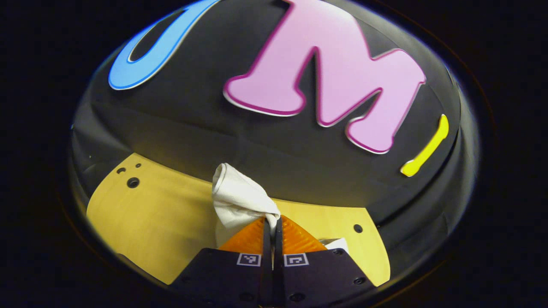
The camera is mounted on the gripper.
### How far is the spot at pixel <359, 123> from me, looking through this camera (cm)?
19 centimetres

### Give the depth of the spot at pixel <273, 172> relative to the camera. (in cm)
31 centimetres

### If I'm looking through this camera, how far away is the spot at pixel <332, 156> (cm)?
26 centimetres

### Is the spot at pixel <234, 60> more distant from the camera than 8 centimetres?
Yes

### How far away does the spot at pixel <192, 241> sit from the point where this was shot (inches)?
9 inches

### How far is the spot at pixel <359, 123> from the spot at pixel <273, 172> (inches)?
8 inches

